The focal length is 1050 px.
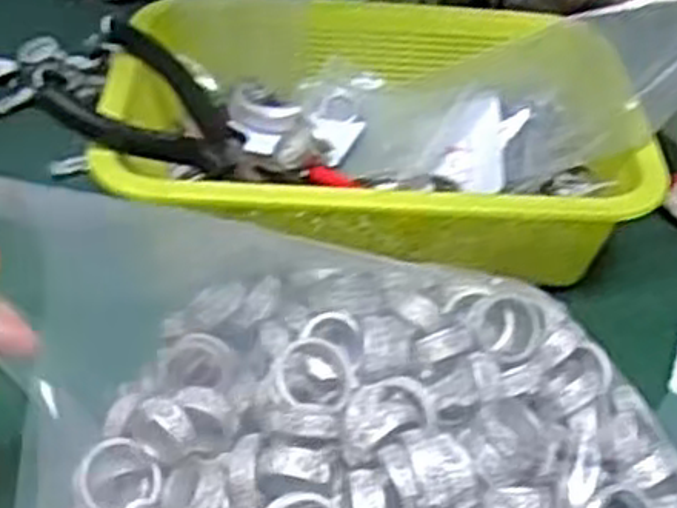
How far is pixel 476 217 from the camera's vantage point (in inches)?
20.05

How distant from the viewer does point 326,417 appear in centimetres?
32.7

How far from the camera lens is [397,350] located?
352 mm

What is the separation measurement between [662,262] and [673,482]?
19.4cm

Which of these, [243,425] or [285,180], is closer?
[243,425]

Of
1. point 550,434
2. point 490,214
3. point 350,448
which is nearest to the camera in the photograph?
point 350,448

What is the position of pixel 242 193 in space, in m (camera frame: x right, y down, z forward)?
(-0.046, -0.029, 0.502)

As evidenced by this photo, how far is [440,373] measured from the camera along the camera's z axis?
0.354 metres

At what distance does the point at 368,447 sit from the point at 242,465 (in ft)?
0.139

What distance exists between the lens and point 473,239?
51.3cm

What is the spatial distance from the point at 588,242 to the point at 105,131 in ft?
0.778

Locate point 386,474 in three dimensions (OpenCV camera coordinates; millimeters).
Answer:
(14, 66, 312)

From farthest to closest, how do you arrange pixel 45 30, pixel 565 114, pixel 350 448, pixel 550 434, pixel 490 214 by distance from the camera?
pixel 45 30
pixel 565 114
pixel 490 214
pixel 550 434
pixel 350 448

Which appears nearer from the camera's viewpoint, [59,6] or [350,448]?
[350,448]

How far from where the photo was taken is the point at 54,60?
667 millimetres

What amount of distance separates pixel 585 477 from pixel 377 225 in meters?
0.201

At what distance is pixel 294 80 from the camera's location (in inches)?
24.03

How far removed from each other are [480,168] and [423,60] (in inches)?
4.89

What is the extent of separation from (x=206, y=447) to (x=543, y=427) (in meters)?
0.116

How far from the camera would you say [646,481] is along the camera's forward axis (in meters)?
0.367

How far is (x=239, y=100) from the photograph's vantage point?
0.585 m

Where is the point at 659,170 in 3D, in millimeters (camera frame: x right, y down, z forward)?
(152, -40, 497)
